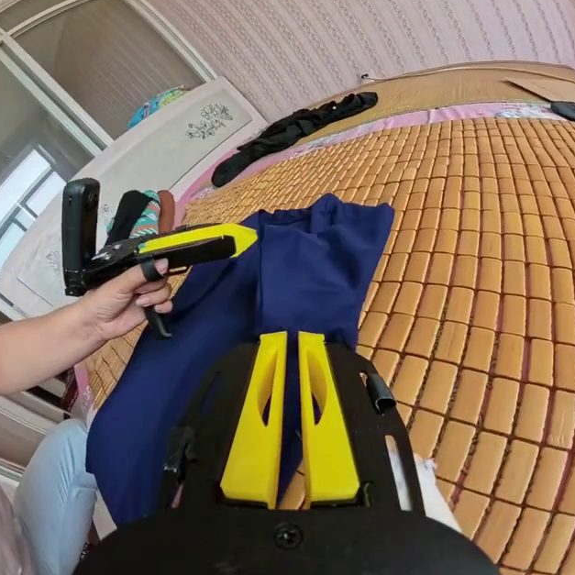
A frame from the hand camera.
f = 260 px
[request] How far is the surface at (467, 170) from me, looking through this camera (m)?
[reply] 0.274
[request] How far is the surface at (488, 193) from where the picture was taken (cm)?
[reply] 23.3
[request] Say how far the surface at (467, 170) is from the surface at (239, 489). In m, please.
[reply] 0.391
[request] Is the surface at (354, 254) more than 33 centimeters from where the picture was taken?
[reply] No
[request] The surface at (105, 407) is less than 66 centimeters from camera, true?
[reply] Yes
